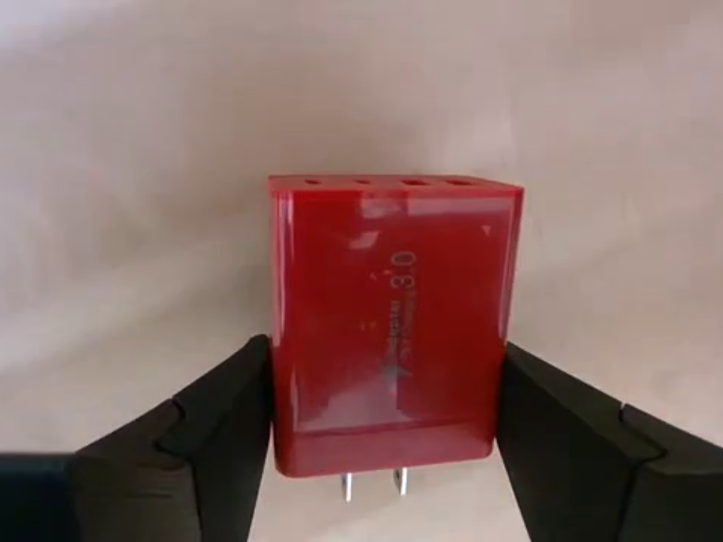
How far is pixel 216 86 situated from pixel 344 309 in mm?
56

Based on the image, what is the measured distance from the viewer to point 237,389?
7.8 centimetres

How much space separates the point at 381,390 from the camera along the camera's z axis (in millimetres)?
88

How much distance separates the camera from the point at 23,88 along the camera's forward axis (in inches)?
3.64

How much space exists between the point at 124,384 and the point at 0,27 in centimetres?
7.9

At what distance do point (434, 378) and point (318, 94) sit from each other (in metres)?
0.065

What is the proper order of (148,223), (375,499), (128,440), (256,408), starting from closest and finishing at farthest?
1. (128,440)
2. (256,408)
3. (148,223)
4. (375,499)

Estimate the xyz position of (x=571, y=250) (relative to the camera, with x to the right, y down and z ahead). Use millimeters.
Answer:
(56, -5, 133)

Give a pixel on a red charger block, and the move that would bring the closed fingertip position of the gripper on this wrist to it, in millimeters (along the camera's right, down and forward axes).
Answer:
[392, 322], offset (2, -11, -24)

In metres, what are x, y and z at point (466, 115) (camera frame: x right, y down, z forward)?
(0.024, -0.036, 0.116)

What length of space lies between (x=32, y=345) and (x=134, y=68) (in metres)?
0.062

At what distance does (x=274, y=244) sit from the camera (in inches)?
3.18

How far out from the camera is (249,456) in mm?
82

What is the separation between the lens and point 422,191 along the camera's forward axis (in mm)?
82

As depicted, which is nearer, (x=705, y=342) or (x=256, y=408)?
(x=256, y=408)

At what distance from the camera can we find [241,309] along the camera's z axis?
116 millimetres

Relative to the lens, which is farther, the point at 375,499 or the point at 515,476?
the point at 375,499

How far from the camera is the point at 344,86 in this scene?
0.352 ft
